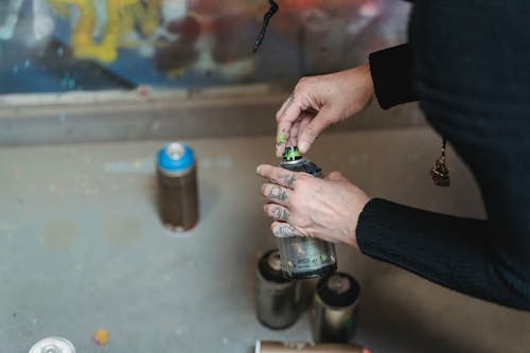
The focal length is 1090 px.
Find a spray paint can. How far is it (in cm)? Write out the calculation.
Position in the image: (300, 246)
Edges: (295, 146), (308, 277)
Apparent size = sqrt((308 - 295)^2 + (277 - 146)^2) = 132 px
Actual size ≈ 18.0 cm
Distance from the camera = focal length * actual size / apparent size = 1090 * 18.0 / 132 = 148.6 cm
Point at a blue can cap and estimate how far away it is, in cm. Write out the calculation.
Position in the image: (175, 158)
Edges: (158, 160), (194, 156)
Apparent size = sqrt((194 - 158)^2 + (160 - 156)^2) = 36 px
Actual size ≈ 5.9 cm
Distance from the camera = focal length * actual size / apparent size = 1090 * 5.9 / 36 = 178.6 cm
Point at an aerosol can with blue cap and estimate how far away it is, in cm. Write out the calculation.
Position in the image: (177, 187)
Edges: (175, 142), (180, 231)
Apparent size = sqrt((180 - 175)^2 + (231 - 142)^2) = 89 px
Actual size ≈ 14.8 cm
Distance from the camera = focal length * actual size / apparent size = 1090 * 14.8 / 89 = 181.3 cm
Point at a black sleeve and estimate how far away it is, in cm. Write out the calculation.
Position in the image: (392, 75)
Edges: (392, 47), (393, 105)
Apparent size = sqrt((393 - 392)^2 + (105 - 47)^2) = 58 px
Actual size ≈ 8.0 cm
Distance from the camera = focal length * actual size / apparent size = 1090 * 8.0 / 58 = 150.3 cm
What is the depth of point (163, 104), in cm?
209.1
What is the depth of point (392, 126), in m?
2.151
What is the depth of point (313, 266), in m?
1.494
